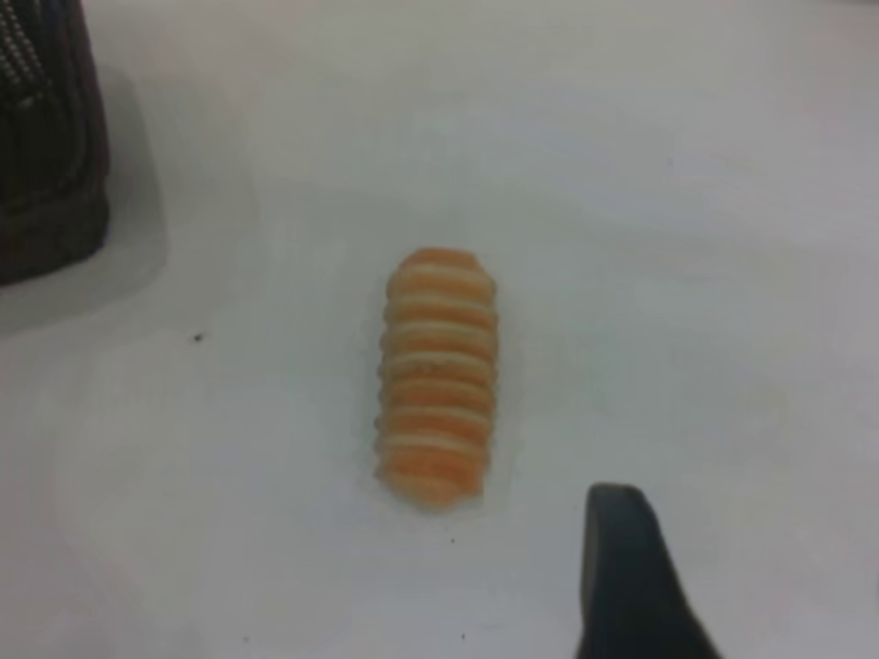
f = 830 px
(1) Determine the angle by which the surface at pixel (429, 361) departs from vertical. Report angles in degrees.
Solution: 88 degrees
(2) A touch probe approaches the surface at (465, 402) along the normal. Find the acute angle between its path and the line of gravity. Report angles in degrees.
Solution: 22 degrees
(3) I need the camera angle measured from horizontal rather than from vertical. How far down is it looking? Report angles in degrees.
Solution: 62 degrees
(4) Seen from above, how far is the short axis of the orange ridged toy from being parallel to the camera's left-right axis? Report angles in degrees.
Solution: 4 degrees
